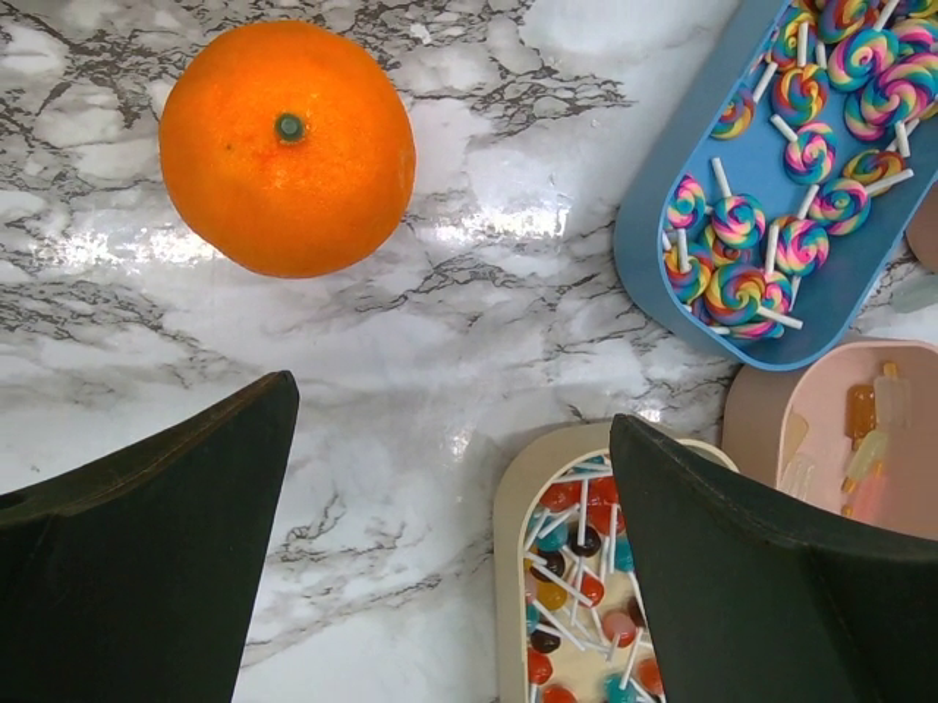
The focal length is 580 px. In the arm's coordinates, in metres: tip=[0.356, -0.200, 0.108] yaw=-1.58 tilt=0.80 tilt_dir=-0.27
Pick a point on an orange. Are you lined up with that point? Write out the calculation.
Orange: pixel (287, 157)
Going straight down, the gripper lands at: (401, 380)
Error right in the image ≈ -0.038 m
Error up in the image ≈ 0.072 m
Image right, in the arm's axes = (cos(yaw), sin(yaw)) = (cos(-1.58), sin(-1.58)) = (-0.009, -1.000)
Image up, in the arm's axes = (-sin(yaw), cos(yaw)) = (1.000, -0.009)
Move = error right · image right + error up · image up = -0.038 · (-0.009, -1.000) + 0.072 · (1.000, -0.009) = (0.072, 0.037) m
Goal = tip + move = (0.356, -0.200) + (0.072, 0.037) = (0.428, -0.163) m
Distance to move = √(0.072² + 0.037²) = 0.081 m
Lined up (within 0.02 m)? 0.081 ≥ 0.02, so no
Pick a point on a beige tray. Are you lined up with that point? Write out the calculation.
Beige tray: pixel (559, 450)
Going straight down, the gripper lands at: (401, 380)
Error right in the image ≈ 0.058 m
Error up in the image ≈ -0.026 m
Image right, in the arm's axes = (cos(yaw), sin(yaw)) = (cos(-1.58), sin(-1.58)) = (-0.009, -1.000)
Image up, in the arm's axes = (-sin(yaw), cos(yaw)) = (1.000, -0.009)
Move = error right · image right + error up · image up = 0.058 · (-0.009, -1.000) + (-0.026) · (1.000, -0.009) = (-0.027, -0.058) m
Goal = tip + move = (0.356, -0.200) + (-0.027, -0.058) = (0.329, -0.258) m
Distance to move = √((-0.027)² + (-0.058)²) = 0.064 m
Lined up (within 0.02 m)? 0.064 ≥ 0.02, so no
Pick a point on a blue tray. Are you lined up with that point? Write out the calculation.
Blue tray: pixel (831, 296)
Going straight down, the gripper lands at: (401, 380)
Error right in the image ≈ 0.183 m
Error up in the image ≈ 0.034 m
Image right, in the arm's axes = (cos(yaw), sin(yaw)) = (cos(-1.58), sin(-1.58)) = (-0.009, -1.000)
Image up, in the arm's axes = (-sin(yaw), cos(yaw)) = (1.000, -0.009)
Move = error right · image right + error up · image up = 0.183 · (-0.009, -1.000) + 0.034 · (1.000, -0.009) = (0.032, -0.183) m
Goal = tip + move = (0.356, -0.200) + (0.032, -0.183) = (0.388, -0.383) m
Distance to move = √(0.032² + (-0.183)²) = 0.186 m
Lined up (within 0.02 m)? 0.186 ≥ 0.02, so no
